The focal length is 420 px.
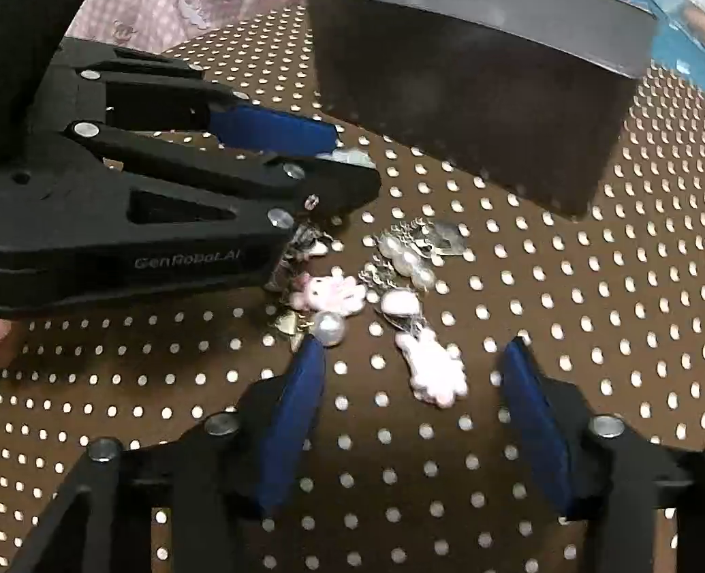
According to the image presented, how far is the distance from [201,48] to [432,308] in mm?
272

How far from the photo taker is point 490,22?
11.5 cm

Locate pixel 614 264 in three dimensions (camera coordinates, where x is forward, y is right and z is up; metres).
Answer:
(0.140, 0.101, 0.007)

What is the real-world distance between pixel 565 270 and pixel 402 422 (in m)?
0.083

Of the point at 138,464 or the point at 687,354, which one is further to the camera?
the point at 687,354

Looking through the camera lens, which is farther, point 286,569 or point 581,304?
point 581,304

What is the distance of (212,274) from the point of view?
9.2 centimetres

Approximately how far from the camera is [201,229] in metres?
0.084

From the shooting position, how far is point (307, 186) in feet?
0.406

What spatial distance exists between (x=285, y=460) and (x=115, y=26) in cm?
84.1

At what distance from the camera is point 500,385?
0.123 m

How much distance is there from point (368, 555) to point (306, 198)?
0.345 feet

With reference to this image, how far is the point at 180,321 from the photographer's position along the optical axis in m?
0.147

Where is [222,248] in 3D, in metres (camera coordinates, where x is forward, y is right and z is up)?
(0.089, -0.029, 0.008)

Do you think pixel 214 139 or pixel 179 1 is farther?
pixel 179 1

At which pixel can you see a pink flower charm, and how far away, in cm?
[332, 294], 14.4 cm

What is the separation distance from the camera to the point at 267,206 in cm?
10.5

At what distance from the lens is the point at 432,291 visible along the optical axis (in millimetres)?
143
